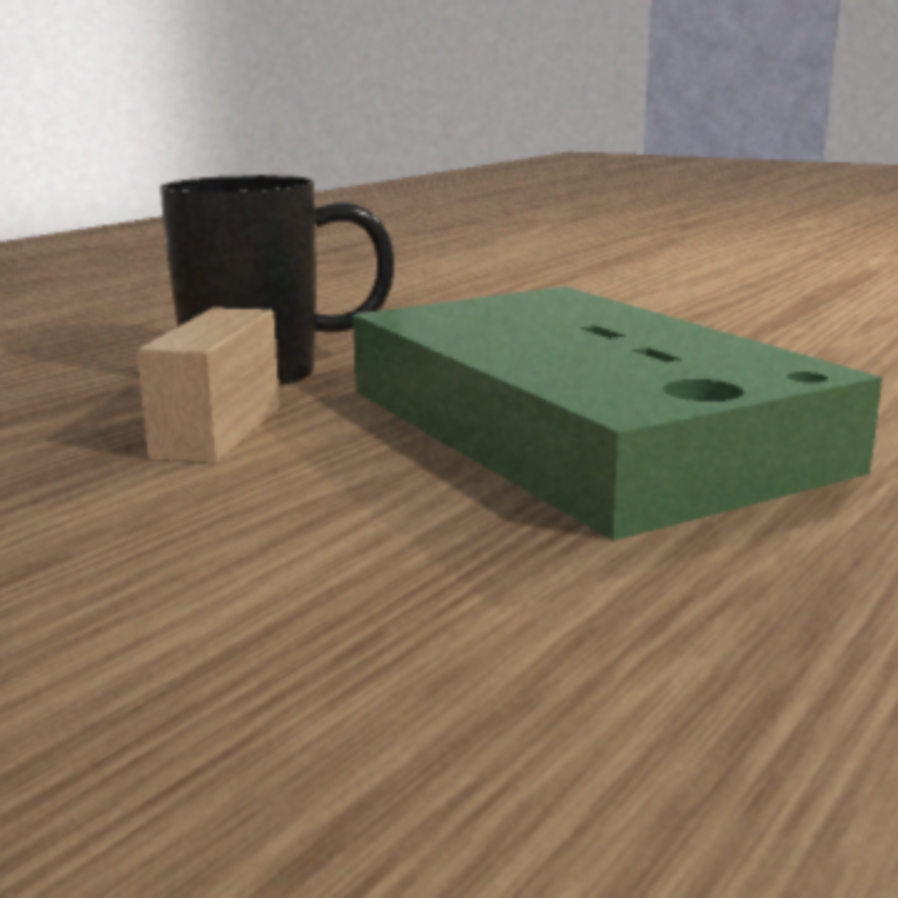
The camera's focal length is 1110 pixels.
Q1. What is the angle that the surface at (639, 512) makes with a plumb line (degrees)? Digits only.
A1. 0

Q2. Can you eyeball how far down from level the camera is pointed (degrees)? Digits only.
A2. 20

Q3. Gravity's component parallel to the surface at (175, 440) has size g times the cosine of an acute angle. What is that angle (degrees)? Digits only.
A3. 0

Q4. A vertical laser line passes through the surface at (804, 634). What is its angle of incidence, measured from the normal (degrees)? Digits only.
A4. 0

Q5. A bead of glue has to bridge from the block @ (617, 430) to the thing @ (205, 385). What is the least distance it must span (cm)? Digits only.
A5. 4.4

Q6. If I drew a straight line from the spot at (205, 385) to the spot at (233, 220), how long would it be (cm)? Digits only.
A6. 11.7

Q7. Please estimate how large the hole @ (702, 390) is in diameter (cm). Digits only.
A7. 3.0

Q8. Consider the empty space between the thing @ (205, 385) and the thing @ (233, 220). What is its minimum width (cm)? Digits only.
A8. 2.3

